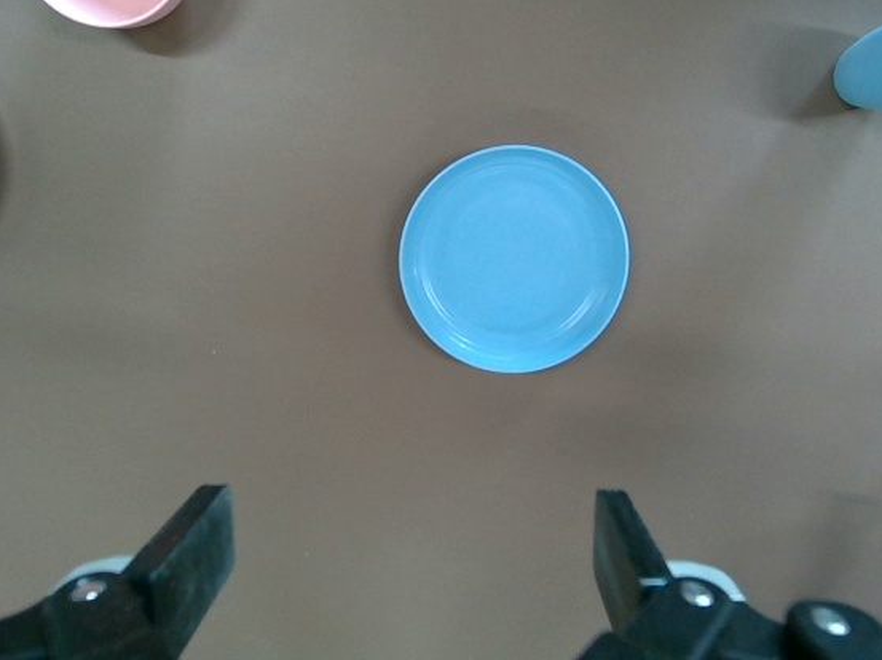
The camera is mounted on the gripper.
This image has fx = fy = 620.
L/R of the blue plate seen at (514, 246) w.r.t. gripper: right
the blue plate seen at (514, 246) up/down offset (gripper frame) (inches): 1.8 up
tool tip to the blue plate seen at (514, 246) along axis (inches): 15.4
